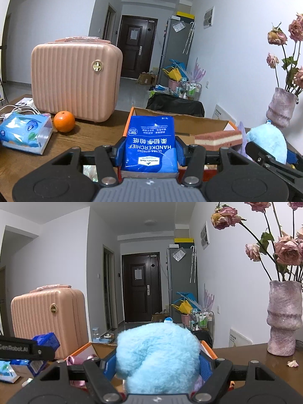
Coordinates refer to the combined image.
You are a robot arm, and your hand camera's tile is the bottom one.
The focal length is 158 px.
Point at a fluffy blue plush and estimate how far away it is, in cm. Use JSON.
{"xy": [157, 358], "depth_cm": 11.2}
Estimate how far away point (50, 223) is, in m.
2.35
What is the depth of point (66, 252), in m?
2.44
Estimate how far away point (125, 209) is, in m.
2.67
